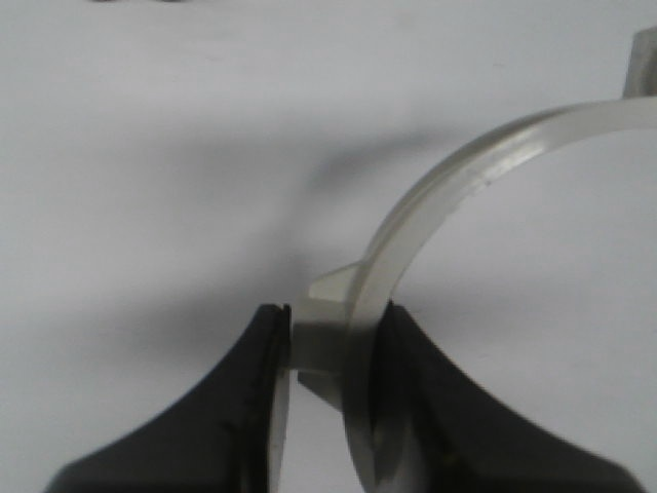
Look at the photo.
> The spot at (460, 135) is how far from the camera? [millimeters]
It's roughly 224 millimeters from the lens.
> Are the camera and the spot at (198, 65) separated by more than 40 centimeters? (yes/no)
no
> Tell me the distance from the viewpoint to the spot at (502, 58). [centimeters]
I'd estimate 22.6 centimeters.
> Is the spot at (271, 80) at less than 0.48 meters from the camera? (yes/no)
yes
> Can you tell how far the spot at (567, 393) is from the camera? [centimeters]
Somewhere near 23.9 centimeters.
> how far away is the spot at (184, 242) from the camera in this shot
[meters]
About 0.202 meters.
